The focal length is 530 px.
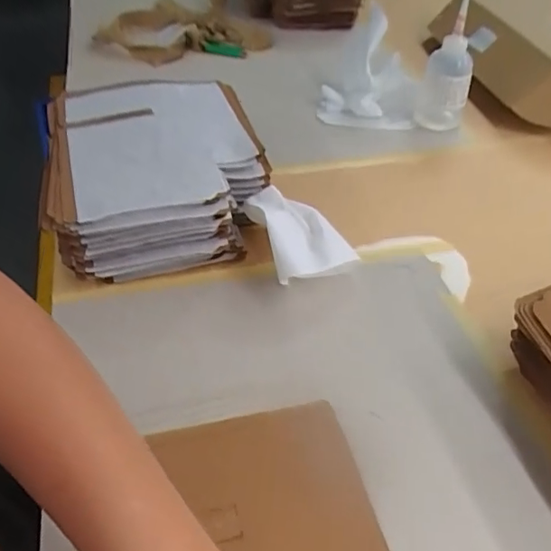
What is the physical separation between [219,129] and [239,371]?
247 mm

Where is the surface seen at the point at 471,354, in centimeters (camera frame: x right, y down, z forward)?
(17.2, 6.9, 46.7)

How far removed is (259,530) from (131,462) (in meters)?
0.144

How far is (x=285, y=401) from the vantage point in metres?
0.422

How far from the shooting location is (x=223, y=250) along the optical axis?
51.1 cm

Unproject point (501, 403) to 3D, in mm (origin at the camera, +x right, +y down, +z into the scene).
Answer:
(186, 105, 437)

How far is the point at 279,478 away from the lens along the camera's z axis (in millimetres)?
377

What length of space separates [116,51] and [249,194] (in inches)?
17.50

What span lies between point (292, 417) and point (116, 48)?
0.668 metres

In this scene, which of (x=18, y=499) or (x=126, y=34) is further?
(x=126, y=34)

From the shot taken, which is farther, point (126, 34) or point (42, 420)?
point (126, 34)

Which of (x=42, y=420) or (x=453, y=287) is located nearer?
(x=42, y=420)

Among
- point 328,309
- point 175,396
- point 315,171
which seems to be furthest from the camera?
point 315,171

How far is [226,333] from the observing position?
0.467 metres

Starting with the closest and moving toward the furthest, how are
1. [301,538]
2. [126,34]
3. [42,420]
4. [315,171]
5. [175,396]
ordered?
[42,420], [301,538], [175,396], [315,171], [126,34]

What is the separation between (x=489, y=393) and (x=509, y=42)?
1.802 feet

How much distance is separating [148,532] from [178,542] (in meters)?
0.015

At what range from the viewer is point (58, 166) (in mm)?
495

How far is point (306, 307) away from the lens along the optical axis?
1.628ft

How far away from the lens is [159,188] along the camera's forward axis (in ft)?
1.610

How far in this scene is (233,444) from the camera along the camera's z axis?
388mm

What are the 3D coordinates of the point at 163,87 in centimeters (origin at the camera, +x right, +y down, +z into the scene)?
(-13.0, -21.7, 61.4)

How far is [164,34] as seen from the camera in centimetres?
84.3
